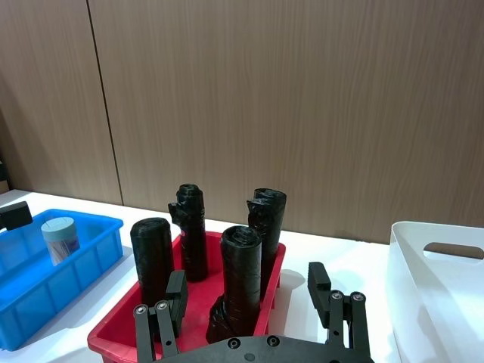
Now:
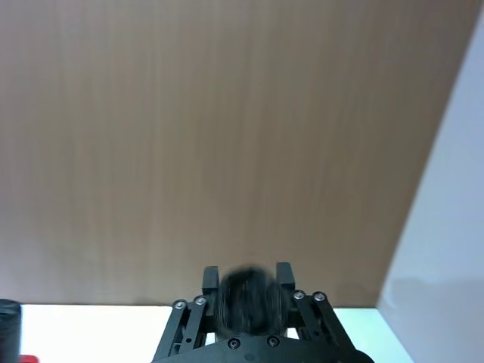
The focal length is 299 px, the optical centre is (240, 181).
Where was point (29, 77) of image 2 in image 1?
[277, 31]
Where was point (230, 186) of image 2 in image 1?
[448, 118]
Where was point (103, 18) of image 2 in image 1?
out of view
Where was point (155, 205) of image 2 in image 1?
[367, 139]
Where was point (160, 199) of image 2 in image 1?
[373, 133]
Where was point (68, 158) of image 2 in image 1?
[297, 98]
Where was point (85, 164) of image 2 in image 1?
[311, 102]
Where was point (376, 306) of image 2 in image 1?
out of view
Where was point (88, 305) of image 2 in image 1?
[295, 233]
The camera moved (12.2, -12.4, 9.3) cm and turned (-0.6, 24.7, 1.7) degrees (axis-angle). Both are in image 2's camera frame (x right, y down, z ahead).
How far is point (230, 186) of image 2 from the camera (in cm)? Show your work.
Match in image 1: (448, 118)
Lens distortion: small
With the camera's turn undone = (448, 118) rotated by (0.6, -24.7, -1.7) degrees = (292, 122)
Disparity in y = 122 - 186 = -64 px
Pixels from centre = 122 - 181 = -59 px
Depth = (focal length * move down - pixels from centre * move ahead) / disparity = (299 * (-12.4) - (-59) * 9.3) / (-64) = (-3707.6 - (-548.7)) / (-64) = -3158.9 / (-64) = 49.4 cm
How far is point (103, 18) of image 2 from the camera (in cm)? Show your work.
Match in image 1: out of view, so can't triangulate
Estimated depth: about 38.0 cm
